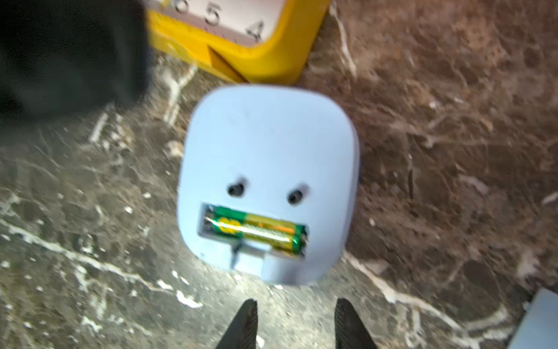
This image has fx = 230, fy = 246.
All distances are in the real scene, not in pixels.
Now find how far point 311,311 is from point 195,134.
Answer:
Approximately 0.121 m.
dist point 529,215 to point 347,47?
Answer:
Approximately 0.133 m.
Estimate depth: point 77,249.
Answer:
Approximately 0.197 m.
